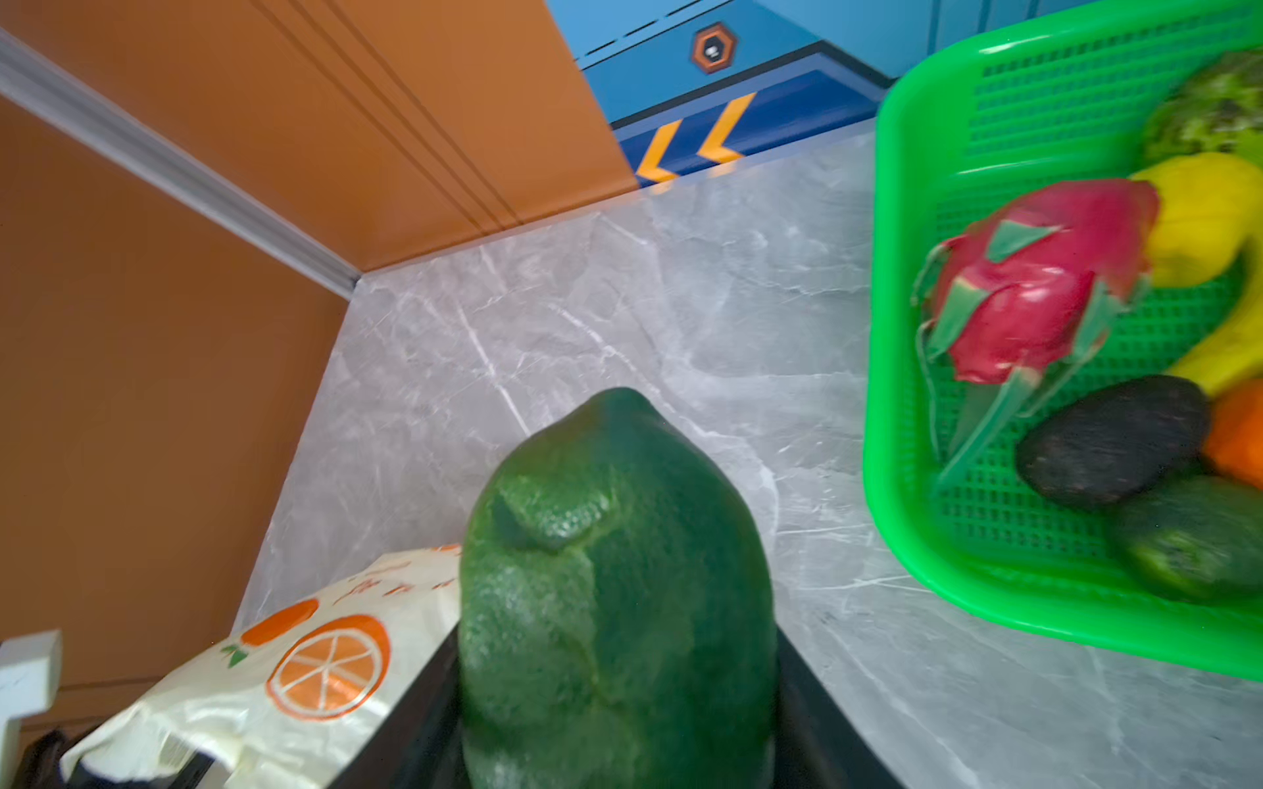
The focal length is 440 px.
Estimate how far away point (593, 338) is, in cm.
51.4
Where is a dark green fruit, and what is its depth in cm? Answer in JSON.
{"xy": [1098, 453], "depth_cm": 24.3}
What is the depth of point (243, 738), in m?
0.204
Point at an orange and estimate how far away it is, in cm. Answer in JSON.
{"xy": [331, 672], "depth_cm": 22.4}
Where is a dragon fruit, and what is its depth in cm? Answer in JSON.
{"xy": [1046, 269], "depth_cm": 25.0}
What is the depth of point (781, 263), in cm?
44.1
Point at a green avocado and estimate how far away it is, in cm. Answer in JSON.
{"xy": [620, 626], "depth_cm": 6.4}
